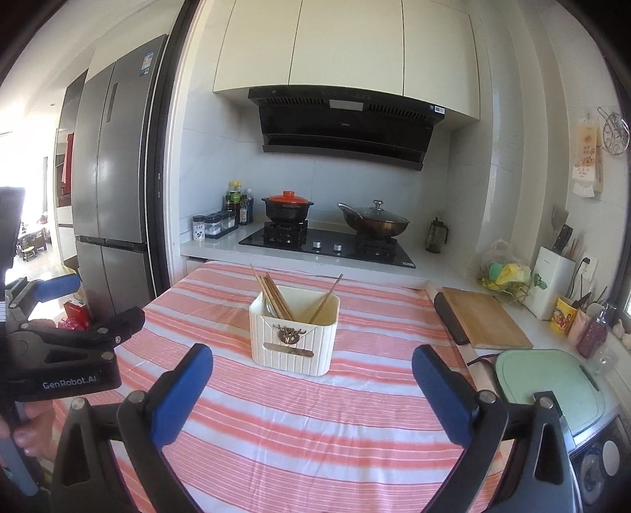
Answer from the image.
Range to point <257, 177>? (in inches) 53.3 inches
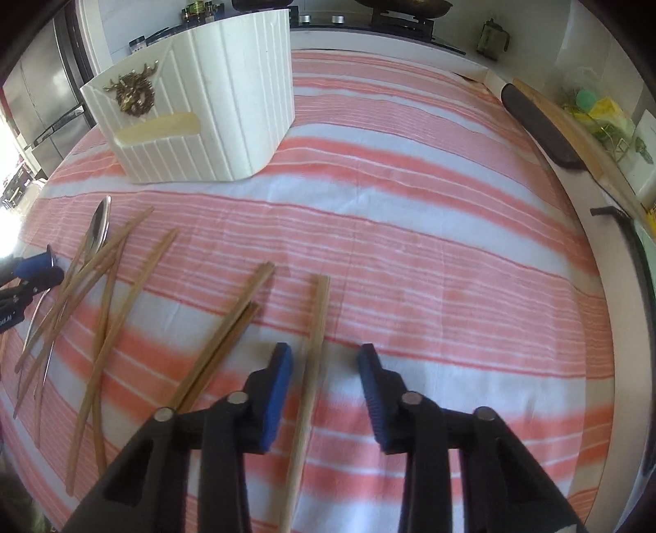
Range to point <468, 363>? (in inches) 4.6 inches
